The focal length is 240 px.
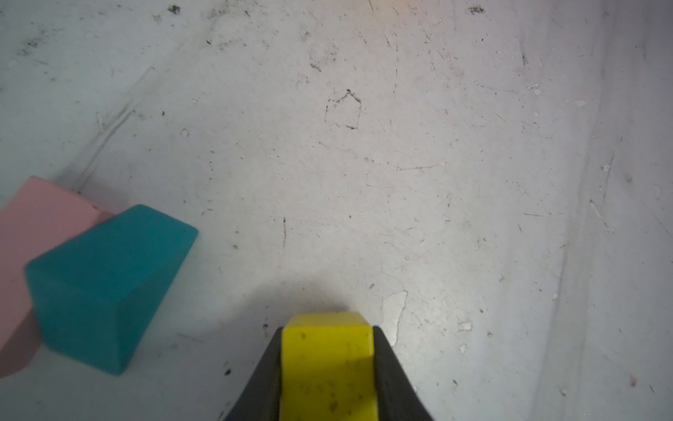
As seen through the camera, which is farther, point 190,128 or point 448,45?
point 448,45

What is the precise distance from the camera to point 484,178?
0.140 meters

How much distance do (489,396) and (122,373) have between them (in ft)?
0.517

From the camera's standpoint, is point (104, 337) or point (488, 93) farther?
point (488, 93)

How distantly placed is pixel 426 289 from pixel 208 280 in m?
0.103

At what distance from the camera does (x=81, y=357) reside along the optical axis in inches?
3.38

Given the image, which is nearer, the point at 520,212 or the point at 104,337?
the point at 104,337

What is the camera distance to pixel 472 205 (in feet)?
0.440

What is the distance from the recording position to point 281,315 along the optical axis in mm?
105

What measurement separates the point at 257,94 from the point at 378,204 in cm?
8.6

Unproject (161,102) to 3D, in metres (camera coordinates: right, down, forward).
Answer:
(-0.085, -0.049, 0.119)

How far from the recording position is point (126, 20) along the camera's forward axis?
12.7 centimetres

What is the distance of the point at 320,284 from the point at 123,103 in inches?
4.97

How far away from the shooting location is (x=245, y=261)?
10.8 cm

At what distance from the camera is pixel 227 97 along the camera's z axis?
0.125 m

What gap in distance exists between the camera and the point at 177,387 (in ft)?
0.305

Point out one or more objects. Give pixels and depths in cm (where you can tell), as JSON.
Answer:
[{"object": "yellow block", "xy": [328, 367], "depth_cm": 7.3}, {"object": "pink block", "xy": [39, 218]}]

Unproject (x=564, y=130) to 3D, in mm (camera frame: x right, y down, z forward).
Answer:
(159, -49, 160)
